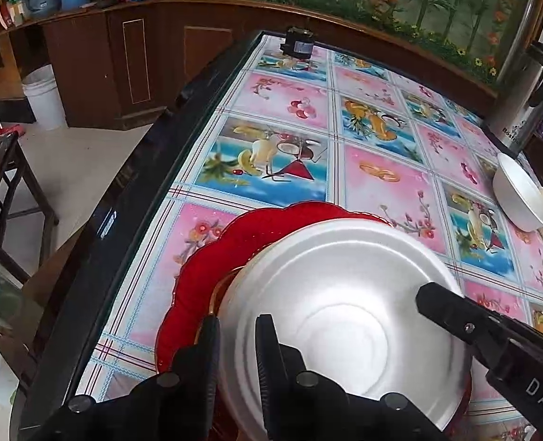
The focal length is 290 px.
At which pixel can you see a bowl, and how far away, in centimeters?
[344, 317], 15.3 centimeters

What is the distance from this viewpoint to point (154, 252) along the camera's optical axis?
208 mm

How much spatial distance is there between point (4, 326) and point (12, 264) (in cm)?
52.6

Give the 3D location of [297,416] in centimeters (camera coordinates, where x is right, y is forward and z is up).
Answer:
(0.9, 6.6, -5.3)

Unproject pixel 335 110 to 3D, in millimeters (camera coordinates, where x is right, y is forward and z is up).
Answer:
(96, 398, 160)

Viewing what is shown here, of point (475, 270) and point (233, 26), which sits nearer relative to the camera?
point (475, 270)

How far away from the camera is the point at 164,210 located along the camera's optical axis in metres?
0.23

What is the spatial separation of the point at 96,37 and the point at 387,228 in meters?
1.47

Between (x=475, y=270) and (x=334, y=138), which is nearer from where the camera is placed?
(x=475, y=270)

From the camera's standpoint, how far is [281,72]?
45.2 cm

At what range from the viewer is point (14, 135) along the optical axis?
0.64 m

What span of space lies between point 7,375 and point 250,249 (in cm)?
63.6

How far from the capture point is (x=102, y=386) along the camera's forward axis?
13.7 centimetres

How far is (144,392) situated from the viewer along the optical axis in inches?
2.54

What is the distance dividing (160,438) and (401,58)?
1.48m

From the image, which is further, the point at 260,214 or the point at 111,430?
the point at 260,214

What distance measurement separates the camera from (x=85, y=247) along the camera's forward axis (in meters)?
0.20

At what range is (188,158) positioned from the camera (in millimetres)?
279
